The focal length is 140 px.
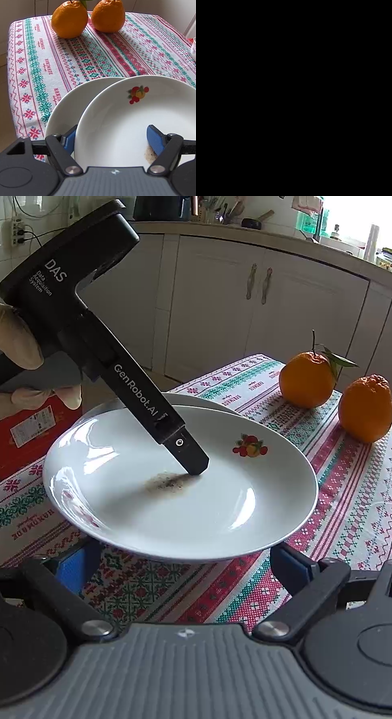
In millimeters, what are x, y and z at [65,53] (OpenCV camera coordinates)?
(-63, -84, 260)

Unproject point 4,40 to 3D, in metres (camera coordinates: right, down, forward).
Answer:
(-0.642, -0.371, 0.758)

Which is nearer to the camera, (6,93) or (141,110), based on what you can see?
(141,110)

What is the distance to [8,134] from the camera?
0.687 meters

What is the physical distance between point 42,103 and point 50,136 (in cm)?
10.1

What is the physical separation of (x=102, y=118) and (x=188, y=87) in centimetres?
11.5

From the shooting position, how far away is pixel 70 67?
24.1 centimetres

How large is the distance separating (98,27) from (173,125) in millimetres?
263

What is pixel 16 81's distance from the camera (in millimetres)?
204

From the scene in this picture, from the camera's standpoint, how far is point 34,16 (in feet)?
2.472

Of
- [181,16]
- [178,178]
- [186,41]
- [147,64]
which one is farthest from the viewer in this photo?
[181,16]

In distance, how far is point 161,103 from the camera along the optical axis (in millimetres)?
165

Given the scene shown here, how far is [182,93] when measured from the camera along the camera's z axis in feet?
0.521

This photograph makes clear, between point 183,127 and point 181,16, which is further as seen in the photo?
point 181,16

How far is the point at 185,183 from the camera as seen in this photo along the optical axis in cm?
4.4

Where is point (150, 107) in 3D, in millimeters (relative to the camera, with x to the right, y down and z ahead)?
(62, 12, 165)

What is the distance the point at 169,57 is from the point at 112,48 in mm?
153

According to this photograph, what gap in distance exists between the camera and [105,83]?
173 millimetres

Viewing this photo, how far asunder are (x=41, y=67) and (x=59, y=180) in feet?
0.685

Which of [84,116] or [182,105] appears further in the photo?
[182,105]

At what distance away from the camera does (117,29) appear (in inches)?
12.38

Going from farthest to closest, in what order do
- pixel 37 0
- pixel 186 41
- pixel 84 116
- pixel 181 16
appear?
pixel 181 16, pixel 37 0, pixel 186 41, pixel 84 116

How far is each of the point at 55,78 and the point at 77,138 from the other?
127 millimetres
